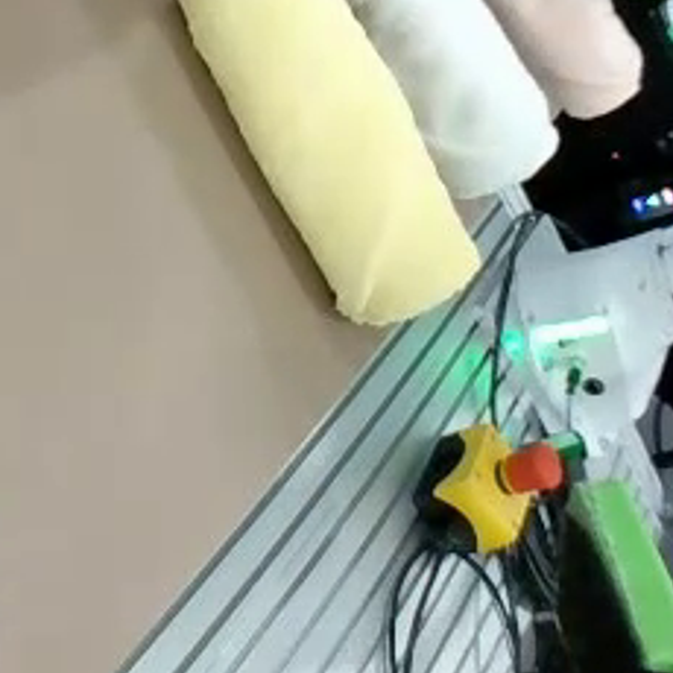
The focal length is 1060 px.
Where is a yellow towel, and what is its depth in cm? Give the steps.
Pixel: (317, 103)
Edge pixels: (255, 159), (394, 82)
Size in the image = √((394 - 255)² + (159 - 82)²) = 159 px
Physical size ≈ 8.0 cm
Distance = focal length × physical size / size in the image = 1060 × 8.0 / 159 = 53.3 cm
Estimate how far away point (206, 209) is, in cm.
51.5
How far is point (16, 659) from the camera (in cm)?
35.5
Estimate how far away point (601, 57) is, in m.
0.825
